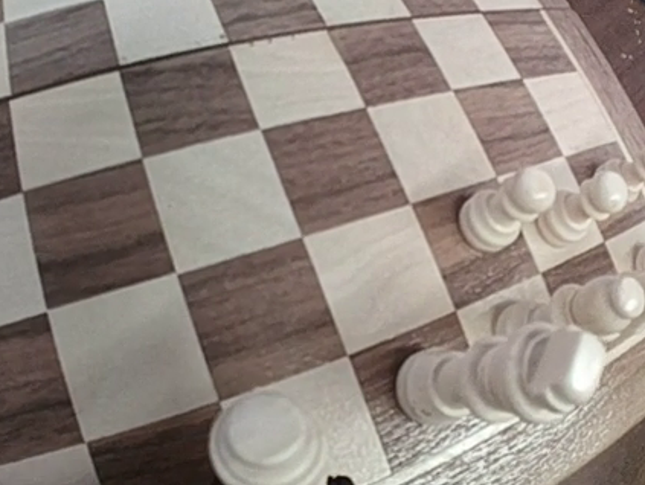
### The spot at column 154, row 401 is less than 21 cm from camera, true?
Yep

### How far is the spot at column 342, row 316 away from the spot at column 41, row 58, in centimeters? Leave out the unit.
10.5

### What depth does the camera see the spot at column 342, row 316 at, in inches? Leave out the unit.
4.6

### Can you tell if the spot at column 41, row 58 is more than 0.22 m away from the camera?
Nope

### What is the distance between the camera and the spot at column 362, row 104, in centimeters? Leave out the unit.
13.8

